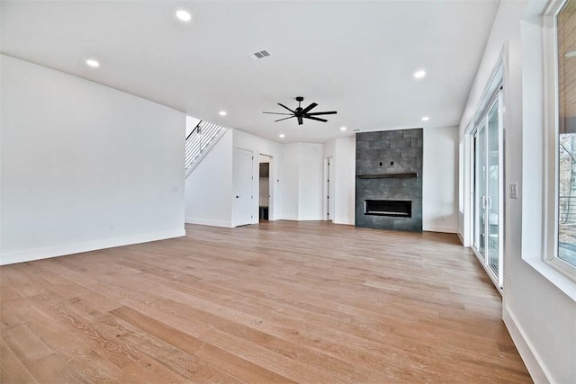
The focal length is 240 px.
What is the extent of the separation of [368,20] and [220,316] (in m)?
3.39

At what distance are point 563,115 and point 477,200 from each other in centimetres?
357

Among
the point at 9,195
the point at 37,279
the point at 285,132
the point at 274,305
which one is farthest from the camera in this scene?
the point at 285,132

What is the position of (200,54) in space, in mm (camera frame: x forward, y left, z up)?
(3412, 1232, 1933)

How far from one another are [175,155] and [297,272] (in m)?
4.29

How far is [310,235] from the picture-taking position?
630 cm

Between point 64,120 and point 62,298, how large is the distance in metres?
3.18

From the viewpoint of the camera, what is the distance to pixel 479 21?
264 centimetres

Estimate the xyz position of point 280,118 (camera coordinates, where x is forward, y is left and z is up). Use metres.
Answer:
(6.28, 0.20, 1.91)

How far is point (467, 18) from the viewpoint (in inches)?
103

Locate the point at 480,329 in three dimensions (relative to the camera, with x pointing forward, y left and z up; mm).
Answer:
(2000, -1581, -1133)

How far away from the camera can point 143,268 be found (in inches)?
139

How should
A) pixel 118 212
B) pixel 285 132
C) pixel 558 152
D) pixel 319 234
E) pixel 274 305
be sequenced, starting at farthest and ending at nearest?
pixel 285 132 → pixel 319 234 → pixel 118 212 → pixel 274 305 → pixel 558 152

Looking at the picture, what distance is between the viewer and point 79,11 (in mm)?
2650

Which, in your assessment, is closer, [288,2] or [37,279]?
[288,2]

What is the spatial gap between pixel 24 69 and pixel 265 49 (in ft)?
12.3

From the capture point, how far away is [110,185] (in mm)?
4719

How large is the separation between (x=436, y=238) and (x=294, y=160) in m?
5.40

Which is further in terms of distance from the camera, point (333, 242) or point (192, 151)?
point (192, 151)

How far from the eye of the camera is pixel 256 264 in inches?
147

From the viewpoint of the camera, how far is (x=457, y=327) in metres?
2.02

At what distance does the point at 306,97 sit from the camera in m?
4.88

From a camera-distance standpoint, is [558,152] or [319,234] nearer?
[558,152]
